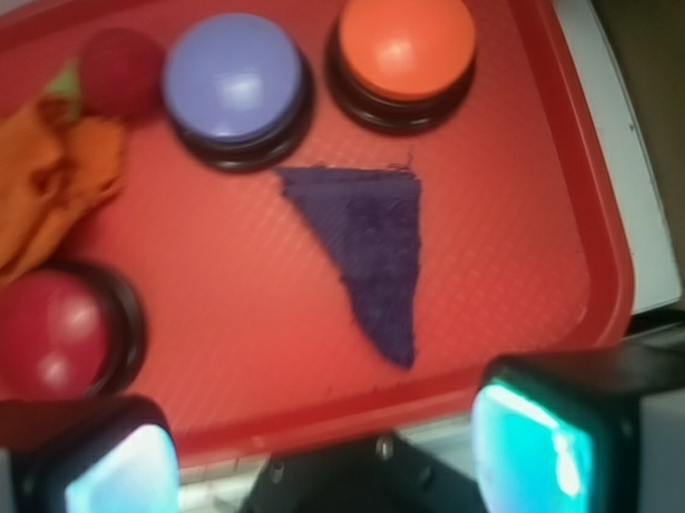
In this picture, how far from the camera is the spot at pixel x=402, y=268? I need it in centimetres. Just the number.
24.0

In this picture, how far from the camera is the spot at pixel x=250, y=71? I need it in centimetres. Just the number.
22.6

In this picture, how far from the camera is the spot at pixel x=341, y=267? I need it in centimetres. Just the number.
23.9

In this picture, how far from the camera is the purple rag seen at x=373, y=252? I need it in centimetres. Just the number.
23.9

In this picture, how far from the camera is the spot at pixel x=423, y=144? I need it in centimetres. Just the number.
25.3

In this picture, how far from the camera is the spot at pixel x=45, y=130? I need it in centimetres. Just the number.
22.7

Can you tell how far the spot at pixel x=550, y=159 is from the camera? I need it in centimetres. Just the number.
25.4

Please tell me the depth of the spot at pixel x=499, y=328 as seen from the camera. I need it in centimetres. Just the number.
24.1

